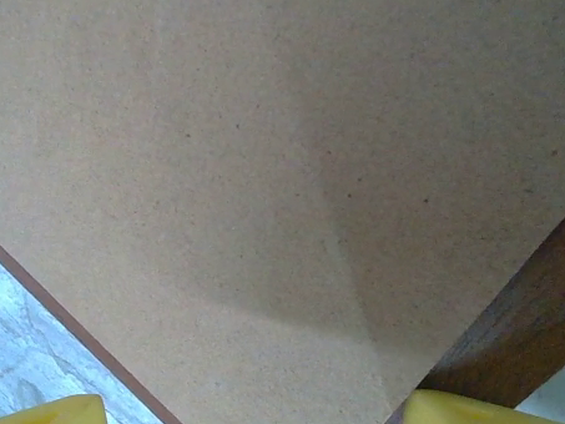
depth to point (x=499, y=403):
10 cm
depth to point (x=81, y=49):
12 cm
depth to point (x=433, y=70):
8 cm
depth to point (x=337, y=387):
12 cm
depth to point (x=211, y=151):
11 cm
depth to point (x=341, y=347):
11 cm
